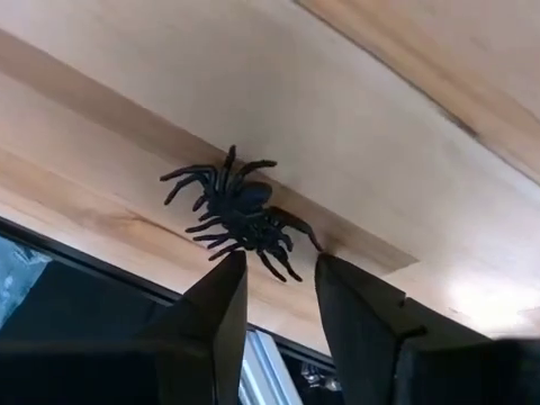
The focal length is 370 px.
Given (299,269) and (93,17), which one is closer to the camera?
(93,17)

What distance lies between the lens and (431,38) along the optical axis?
0.179 feet

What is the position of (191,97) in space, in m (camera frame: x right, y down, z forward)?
(-0.016, -0.021, 0.073)

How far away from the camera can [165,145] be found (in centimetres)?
8.6

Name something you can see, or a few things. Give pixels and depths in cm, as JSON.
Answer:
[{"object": "black spider trinket", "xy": [245, 217], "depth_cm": 9.5}]

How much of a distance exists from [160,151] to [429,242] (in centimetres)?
6.9

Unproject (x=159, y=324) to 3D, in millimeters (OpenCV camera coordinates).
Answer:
(-19, 21, 63)

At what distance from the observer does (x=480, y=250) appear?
8.9 centimetres

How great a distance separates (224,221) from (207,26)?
5.3cm

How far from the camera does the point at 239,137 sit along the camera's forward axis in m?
0.079

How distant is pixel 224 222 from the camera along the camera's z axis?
0.328 feet

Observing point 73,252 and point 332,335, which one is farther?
point 73,252

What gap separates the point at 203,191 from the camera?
0.314 feet

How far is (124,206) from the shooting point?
11.2cm

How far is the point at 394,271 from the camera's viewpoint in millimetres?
106

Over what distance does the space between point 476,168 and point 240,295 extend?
54 millimetres

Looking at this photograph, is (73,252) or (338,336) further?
(73,252)
